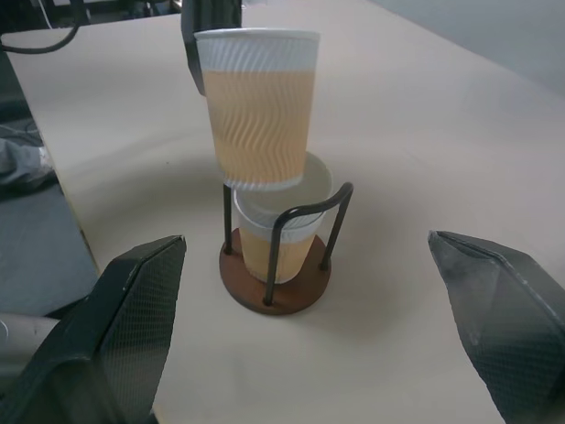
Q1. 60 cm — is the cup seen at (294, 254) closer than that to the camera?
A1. yes

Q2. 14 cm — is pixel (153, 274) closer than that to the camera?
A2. yes

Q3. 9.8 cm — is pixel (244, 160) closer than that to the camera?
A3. no

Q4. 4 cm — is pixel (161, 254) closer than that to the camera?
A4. no

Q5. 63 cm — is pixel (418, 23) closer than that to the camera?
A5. no

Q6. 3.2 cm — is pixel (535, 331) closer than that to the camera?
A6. no

